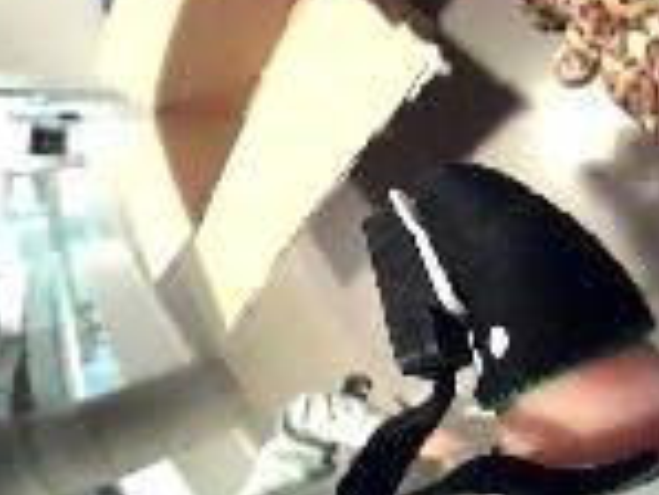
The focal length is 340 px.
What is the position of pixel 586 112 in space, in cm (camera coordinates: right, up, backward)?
(19.1, 9.3, -19.7)

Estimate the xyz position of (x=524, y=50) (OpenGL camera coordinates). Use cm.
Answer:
(15.6, 15.5, -21.5)

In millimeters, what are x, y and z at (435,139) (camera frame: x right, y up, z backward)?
(97, 98, -294)

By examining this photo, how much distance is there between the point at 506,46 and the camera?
225 mm

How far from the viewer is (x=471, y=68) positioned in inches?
9.95

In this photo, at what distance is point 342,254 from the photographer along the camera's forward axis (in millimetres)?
412

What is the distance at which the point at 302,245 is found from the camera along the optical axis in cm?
46.3

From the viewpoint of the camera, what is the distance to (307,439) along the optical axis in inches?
22.76

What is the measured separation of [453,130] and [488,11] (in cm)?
11.5

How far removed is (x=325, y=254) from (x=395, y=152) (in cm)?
16.4

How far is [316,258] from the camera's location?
448mm

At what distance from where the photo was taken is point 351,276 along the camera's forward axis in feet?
1.344

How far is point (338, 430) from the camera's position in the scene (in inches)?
21.96

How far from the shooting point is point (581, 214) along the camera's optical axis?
21.9 cm
